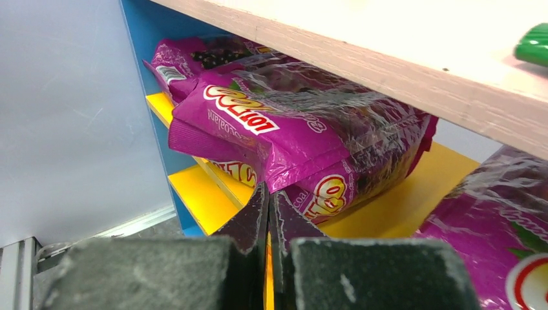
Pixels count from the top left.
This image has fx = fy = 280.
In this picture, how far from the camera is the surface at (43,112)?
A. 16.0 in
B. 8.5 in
A
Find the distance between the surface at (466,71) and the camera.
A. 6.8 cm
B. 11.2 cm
A
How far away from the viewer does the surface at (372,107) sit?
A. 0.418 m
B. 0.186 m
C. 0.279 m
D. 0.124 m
B
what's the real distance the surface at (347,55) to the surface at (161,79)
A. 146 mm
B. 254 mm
B
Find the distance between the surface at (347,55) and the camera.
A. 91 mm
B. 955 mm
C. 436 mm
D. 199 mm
A
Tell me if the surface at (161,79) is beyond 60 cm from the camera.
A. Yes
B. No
B
